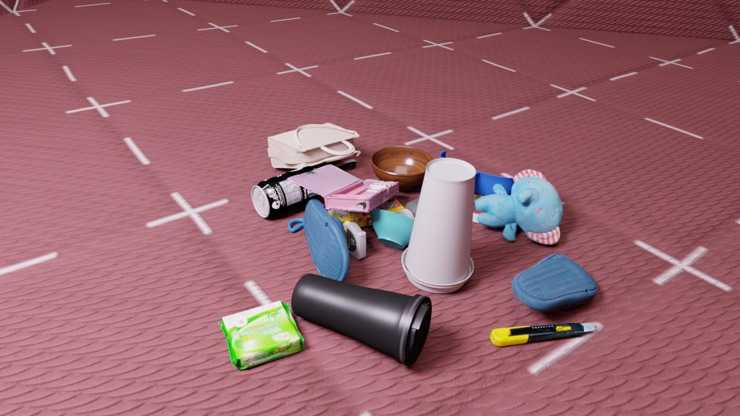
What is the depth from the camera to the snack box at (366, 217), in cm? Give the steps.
Edges: (338, 218), (403, 206)
Real span parallel to the image plane ≈ 14.3 cm
Span in pixels = √((403 − 338)² + (218 − 206)²) = 66 px
Focal length ≈ 530 px
Distance from the camera = focal length × real span / span in pixels = 530 × 14.3 / 66 = 114.8 cm
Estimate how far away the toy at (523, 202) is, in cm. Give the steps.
Edges: (475, 207), (562, 207)
Real span parallel to the image plane ≈ 18.3 cm
Span in pixels = 562 − 475 = 87 px
Distance from the camera = focal length × real span / span in pixels = 530 × 18.3 / 87 = 111.5 cm
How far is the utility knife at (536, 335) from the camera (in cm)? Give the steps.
Edges: (490, 338), (595, 329)
Real span parallel to the image plane ≈ 17.2 cm
Span in pixels = √((595 − 490)² + (338 − 329)²) = 105 px
Distance from the camera = focal length × real span / span in pixels = 530 × 17.2 / 105 = 86.8 cm
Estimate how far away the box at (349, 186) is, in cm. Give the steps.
Edges: (289, 177), (384, 202)
Real span parallel to the image plane ≈ 20.2 cm
Span in pixels = √((384 − 289)² + (202 − 177)²) = 98 px
Distance from the camera = focal length × real span / span in pixels = 530 × 20.2 / 98 = 109.2 cm
